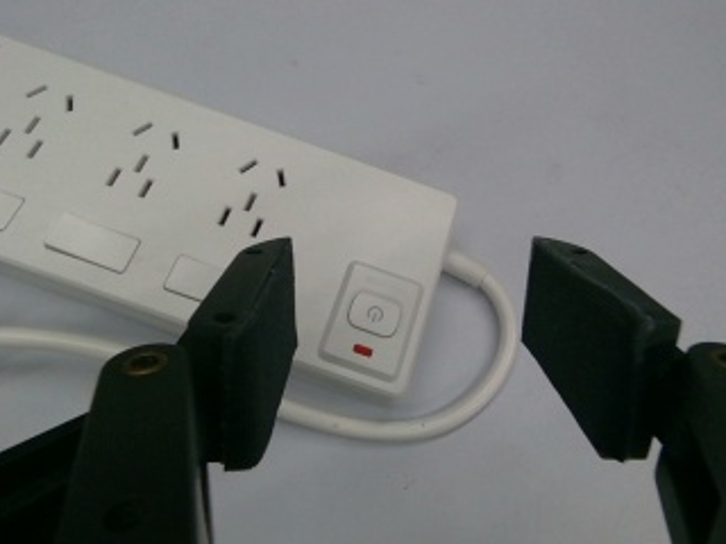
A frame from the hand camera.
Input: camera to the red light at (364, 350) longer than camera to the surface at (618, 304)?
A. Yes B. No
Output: A.
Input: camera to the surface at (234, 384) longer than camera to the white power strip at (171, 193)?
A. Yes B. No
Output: B.
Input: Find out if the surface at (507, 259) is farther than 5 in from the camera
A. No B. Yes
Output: B.
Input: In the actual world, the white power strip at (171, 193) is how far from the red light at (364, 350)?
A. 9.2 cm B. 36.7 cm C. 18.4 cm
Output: A.
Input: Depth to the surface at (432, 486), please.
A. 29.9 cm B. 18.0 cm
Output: B.
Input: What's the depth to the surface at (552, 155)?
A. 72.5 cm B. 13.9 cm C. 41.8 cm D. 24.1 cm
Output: D.
